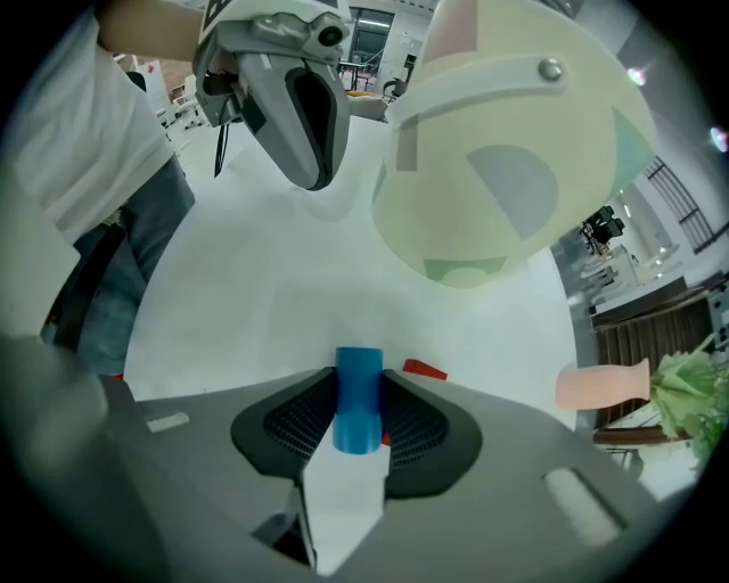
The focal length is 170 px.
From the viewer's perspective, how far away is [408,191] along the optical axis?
0.109 meters

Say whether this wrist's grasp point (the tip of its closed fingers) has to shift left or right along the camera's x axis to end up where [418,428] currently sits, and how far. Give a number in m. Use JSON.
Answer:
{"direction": "right", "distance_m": 0.033}

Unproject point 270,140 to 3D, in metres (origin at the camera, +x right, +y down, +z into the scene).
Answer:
(-0.058, -0.093, 0.082)

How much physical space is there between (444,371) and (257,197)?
0.798 feet

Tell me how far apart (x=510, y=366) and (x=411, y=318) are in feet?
0.422

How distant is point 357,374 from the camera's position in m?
0.105

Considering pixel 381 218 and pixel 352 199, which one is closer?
pixel 381 218

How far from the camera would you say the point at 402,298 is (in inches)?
5.58

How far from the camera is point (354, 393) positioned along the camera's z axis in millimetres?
102

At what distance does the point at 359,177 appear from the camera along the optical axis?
191 millimetres

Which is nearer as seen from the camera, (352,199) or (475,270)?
(475,270)

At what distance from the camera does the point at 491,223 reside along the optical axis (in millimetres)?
85

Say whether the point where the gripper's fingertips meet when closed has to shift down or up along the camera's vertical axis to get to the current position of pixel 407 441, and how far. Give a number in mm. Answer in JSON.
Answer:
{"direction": "down", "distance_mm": 26}

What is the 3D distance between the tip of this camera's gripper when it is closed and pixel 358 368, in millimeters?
5

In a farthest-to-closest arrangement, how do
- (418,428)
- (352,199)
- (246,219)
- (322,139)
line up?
(352,199)
(246,219)
(322,139)
(418,428)

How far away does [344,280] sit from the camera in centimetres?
13.8

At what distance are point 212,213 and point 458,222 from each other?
223 millimetres

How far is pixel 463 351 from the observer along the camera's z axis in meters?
0.135

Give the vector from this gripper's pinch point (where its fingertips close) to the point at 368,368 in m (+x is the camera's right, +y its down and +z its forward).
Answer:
(0.012, 0.001, 0.001)

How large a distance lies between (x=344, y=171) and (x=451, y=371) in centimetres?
24.4

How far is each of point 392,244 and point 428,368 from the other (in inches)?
4.22

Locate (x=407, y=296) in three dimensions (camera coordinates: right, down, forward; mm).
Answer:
(39, 9, 143)

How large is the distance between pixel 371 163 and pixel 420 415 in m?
0.269

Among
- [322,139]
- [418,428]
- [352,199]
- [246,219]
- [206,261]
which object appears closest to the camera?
[418,428]

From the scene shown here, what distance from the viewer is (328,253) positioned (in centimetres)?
14.4

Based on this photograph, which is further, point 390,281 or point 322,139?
point 390,281

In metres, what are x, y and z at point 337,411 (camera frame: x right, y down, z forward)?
(-0.016, 0.084, 0.100)
